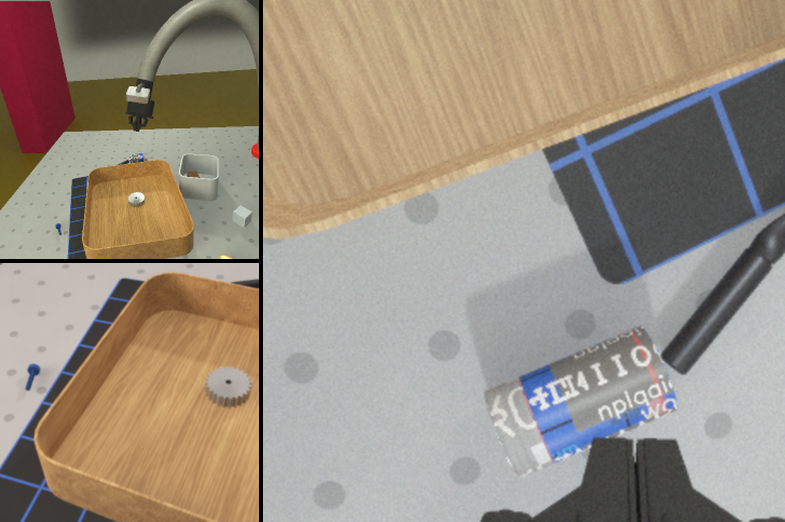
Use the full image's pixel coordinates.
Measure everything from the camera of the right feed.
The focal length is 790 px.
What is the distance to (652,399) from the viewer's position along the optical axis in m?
0.263

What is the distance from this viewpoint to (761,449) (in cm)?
30.8

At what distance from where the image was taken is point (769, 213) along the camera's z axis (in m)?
0.289

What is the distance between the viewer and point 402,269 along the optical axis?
28.0 cm

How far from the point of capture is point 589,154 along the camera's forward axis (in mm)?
278

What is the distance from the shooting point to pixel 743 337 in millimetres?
298

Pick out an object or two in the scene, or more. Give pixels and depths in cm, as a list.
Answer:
- battery (580, 401): 26.2 cm

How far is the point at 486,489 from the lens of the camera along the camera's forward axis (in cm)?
29.9
